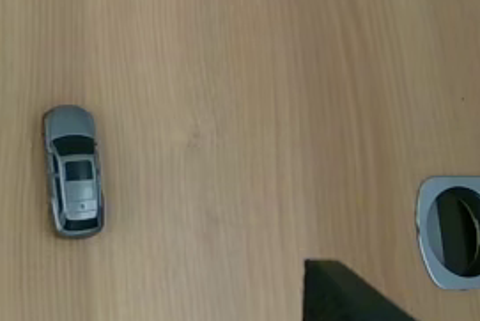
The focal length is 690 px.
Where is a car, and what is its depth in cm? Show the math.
Position in the image: (69, 126)
Endpoints: (66, 105), (81, 237)
Apparent size = sqrt((81 - 66)^2 + (237 - 105)^2) = 133 px
Real size ≈ 6.7 cm
Distance = focal length * real size / apparent size = 690 * 6.7 / 133 = 34.8 cm
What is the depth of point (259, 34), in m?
0.42
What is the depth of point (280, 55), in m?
0.42
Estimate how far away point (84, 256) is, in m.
0.35
